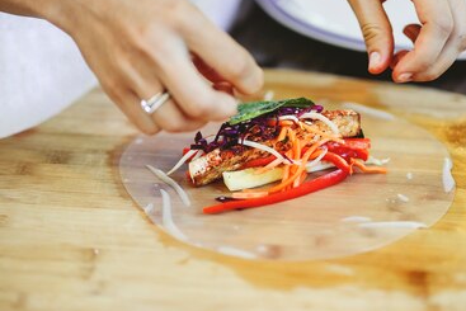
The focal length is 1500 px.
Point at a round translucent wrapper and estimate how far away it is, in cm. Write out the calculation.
Location: (312, 212)
Edges: (140, 205), (452, 189)
Size in the image = sqrt((452 - 140)^2 + (205 - 189)^2) = 312 px
Real size ≈ 20.2 cm
Distance from the camera = focal length * real size / size in the image = 1500 * 20.2 / 312 = 97.1 cm
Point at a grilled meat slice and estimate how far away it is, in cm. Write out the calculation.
Location: (248, 152)
Edges: (189, 173), (359, 117)
Size in the image = sqrt((359 - 189)^2 + (173 - 117)^2) = 179 px
Real size ≈ 11.9 cm
Distance from the camera = focal length * real size / size in the image = 1500 * 11.9 / 179 = 99.7 cm
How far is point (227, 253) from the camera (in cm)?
91.6
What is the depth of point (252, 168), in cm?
99.8
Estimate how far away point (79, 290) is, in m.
0.89
